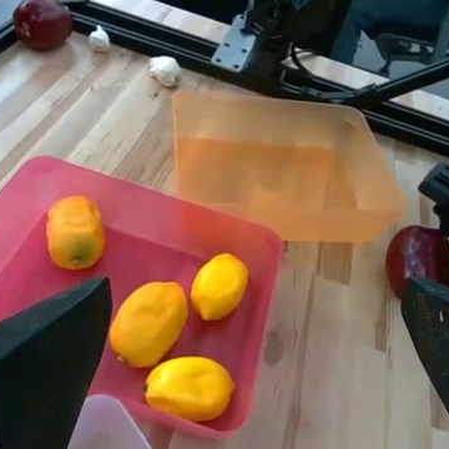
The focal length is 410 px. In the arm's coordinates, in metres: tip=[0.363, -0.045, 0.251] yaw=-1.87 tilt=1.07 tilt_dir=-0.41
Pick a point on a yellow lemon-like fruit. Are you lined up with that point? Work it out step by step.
Yellow lemon-like fruit: at (190, 387)
Spot straight below the gripper: below the picture
Gap right in the picture ~ 0.004 m
Gap up in the picture ~ 0.049 m
Picture right, in the arm's axes = (cos(yaw), sin(yaw)) = (cos(-1.87), sin(-1.87)) = (-0.295, -0.956)
Picture up, in the arm's axes = (-sin(yaw), cos(yaw)) = (0.956, -0.295)
Move = gap right * picture right + gap up * picture up = 0.004 * (-0.295, -0.956) + 0.049 * (0.956, -0.295) = (0.046, -0.018) m
Goal = tip + move = (0.363, -0.045) + (0.046, -0.018) = (0.409, -0.063) m
Distance to move = sqrt(0.046**2 + (-0.018)**2) = 0.049 m
Lined up (within 0.02 m)? 0.049 >= 0.02, so no
